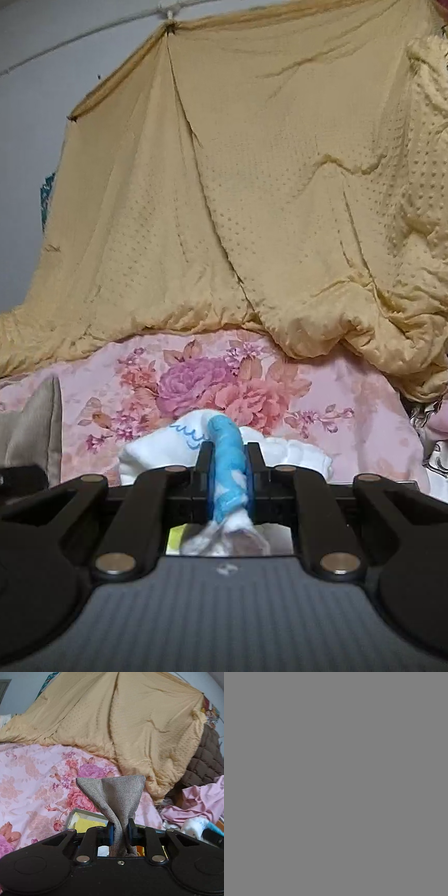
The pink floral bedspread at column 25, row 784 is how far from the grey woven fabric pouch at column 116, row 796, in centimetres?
I'd say 34 centimeters.
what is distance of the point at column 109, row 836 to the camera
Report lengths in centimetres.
It's about 10 centimeters away.
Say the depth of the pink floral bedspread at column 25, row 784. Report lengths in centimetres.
Maybe 34 centimeters.
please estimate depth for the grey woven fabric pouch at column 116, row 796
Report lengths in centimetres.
About 15 centimeters from the camera.
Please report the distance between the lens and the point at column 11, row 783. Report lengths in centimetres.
About 29 centimeters.
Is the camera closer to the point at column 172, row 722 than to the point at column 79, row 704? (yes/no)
No
